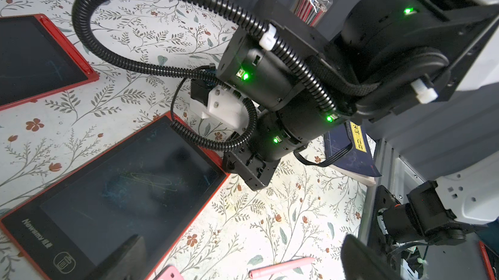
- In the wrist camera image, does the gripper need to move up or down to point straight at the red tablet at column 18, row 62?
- up
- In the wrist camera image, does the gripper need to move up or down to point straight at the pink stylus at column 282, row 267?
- down
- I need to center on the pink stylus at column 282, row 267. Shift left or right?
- right
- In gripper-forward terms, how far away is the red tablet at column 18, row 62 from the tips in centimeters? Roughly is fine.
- 22 centimetres
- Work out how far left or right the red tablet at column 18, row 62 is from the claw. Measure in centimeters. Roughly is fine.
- left by 30 centimetres
